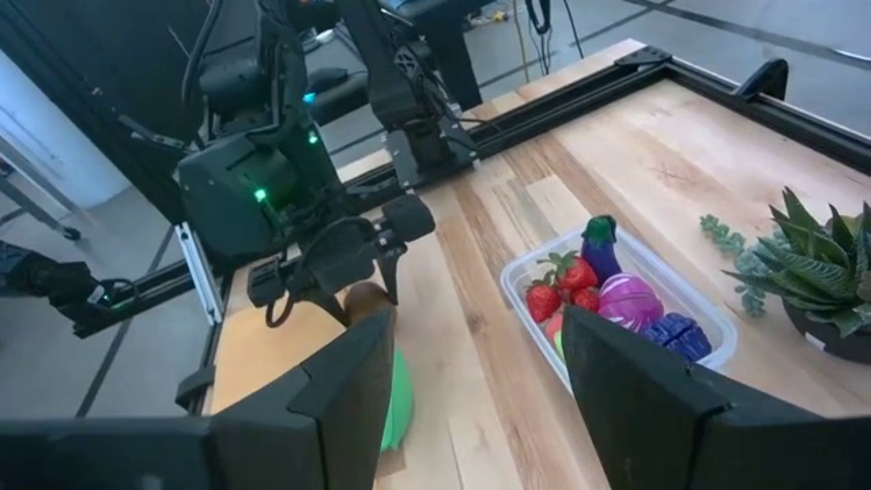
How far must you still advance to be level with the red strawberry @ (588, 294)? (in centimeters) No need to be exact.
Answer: Roughly 26 centimeters
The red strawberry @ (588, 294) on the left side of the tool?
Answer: No
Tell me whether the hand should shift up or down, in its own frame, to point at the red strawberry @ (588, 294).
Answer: Down
